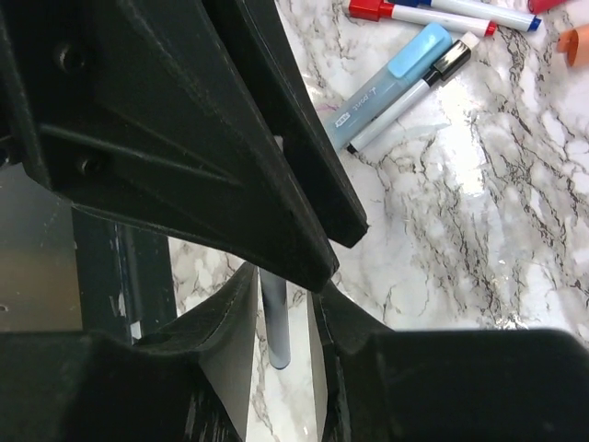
1. Figure out whether the spot at (201, 43) or the spot at (358, 156) is nearer the camera.
spot at (201, 43)
2. Figure out whether the spot at (429, 48) or the spot at (378, 324) is nearer the camera.
spot at (378, 324)
3. Figure out whether the spot at (242, 143) or the spot at (413, 21) is nearer the camera.
spot at (242, 143)
